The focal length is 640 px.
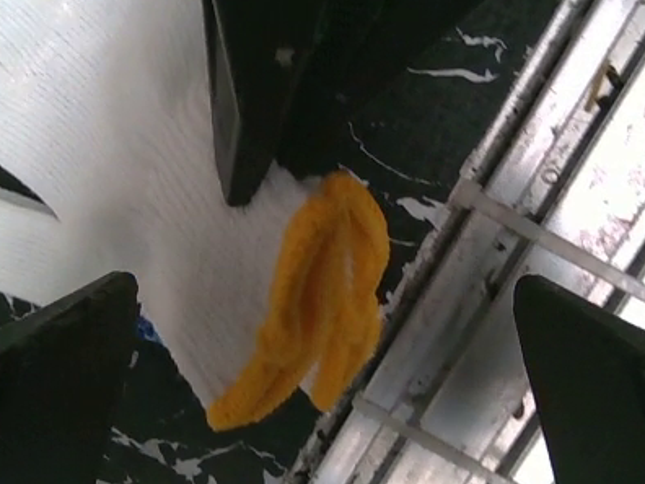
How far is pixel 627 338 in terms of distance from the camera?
4.02 inches

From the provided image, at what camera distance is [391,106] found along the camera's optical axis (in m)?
0.188

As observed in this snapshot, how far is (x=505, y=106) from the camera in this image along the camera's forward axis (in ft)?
0.593

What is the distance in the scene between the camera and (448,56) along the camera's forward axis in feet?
0.600

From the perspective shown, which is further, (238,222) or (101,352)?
(238,222)

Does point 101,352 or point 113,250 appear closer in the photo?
point 101,352

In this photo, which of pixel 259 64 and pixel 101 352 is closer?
pixel 259 64

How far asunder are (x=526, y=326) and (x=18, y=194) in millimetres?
164

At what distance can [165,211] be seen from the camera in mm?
192

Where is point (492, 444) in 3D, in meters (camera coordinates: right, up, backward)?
(0.050, -0.060, -0.191)

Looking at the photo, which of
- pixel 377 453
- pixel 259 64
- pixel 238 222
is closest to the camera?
pixel 259 64

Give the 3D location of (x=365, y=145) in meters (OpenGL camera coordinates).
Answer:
(0.013, 0.029, -0.191)

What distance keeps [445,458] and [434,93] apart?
0.357 ft

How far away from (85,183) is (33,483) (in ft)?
0.389

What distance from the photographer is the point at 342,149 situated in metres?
0.193

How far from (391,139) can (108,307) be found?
0.318 feet

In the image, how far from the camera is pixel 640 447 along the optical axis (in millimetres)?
90

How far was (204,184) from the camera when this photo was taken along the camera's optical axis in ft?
0.613

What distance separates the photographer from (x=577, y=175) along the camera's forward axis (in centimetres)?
17.8

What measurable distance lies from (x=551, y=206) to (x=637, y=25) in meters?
0.055

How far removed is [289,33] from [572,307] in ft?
0.240

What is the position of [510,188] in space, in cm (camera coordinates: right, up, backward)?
(5.4, 1.6, -18.3)

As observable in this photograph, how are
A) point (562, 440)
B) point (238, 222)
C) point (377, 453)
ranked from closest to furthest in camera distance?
1. point (562, 440)
2. point (238, 222)
3. point (377, 453)
